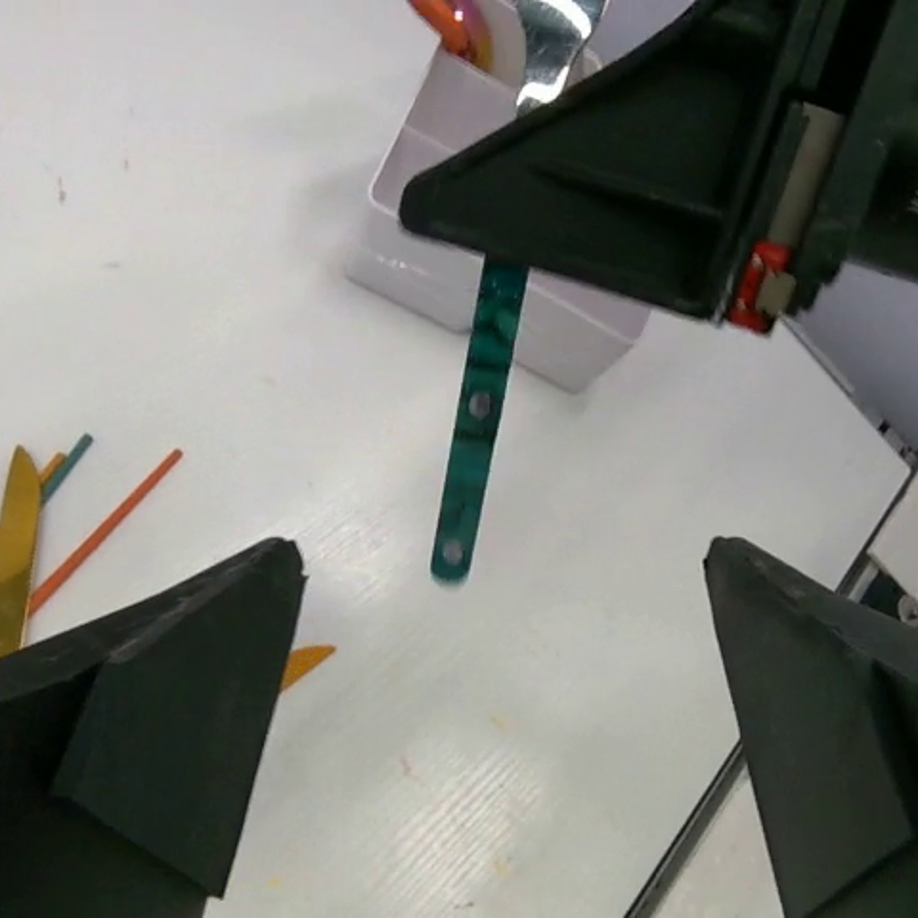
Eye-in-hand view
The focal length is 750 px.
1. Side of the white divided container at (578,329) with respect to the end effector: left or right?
right
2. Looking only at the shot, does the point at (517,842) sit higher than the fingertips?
no
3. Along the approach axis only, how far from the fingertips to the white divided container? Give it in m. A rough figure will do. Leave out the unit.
0.29
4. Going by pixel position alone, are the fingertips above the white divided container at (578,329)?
no
